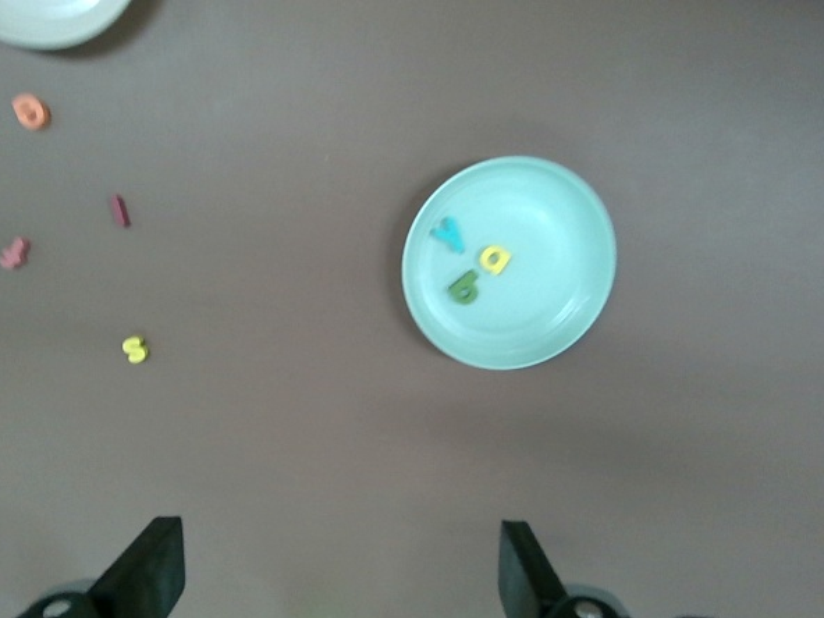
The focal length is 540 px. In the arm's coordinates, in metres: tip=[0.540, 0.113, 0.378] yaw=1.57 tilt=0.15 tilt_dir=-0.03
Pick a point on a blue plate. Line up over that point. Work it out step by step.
Blue plate: pixel (510, 251)
Going straight down, the gripper lands at: (368, 296)
Gap right in the image: about 0.136 m
Gap up in the image: about 0.044 m
Image right, in the arm's axes = (cos(yaw), sin(yaw)) = (cos(1.57), sin(1.57)) = (0.001, 1.000)
Image up, in the arm's axes = (-sin(yaw), cos(yaw)) = (-1.000, 0.001)
Move = gap right * image right + gap up * image up = 0.136 * (0.001, 1.000) + 0.044 * (-1.000, 0.001) = (-0.044, 0.136) m
Target = tip + move = (0.540, 0.113) + (-0.044, 0.136) = (0.496, 0.249) m
Distance to move = sqrt((-0.044)^2 + 0.136^2) = 0.143 m
Already lined up (within 0.02 m)? 0.143 >= 0.02, so no
